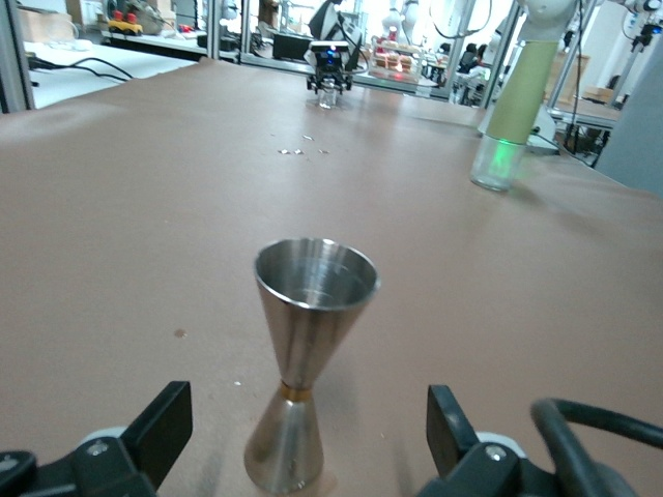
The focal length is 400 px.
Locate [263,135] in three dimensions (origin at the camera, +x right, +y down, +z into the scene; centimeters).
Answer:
(-13.4, -22.3, 76.0)

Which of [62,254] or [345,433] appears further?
[62,254]

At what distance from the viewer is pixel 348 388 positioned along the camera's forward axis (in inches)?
10.11

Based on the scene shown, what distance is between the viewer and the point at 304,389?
18.1 cm

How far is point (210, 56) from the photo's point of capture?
5.431 feet

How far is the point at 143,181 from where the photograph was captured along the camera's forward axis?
1.585ft

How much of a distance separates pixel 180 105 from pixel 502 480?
0.941 meters

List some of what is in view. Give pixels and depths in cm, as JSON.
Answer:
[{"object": "upright silver jigger", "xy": [304, 352], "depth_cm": 15.5}]

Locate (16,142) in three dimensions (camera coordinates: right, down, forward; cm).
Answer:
(-41.6, -14.5, 52.1)

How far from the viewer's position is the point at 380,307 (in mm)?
342

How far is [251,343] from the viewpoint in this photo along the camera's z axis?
27.7cm

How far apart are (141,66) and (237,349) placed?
1.323 m

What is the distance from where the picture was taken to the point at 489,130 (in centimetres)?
68.0

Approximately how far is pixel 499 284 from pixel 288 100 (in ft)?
2.965

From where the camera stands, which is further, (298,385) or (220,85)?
(220,85)

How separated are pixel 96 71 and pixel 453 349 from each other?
3.852 feet

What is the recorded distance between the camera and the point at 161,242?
14.59 inches

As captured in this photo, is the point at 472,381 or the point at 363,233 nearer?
the point at 472,381
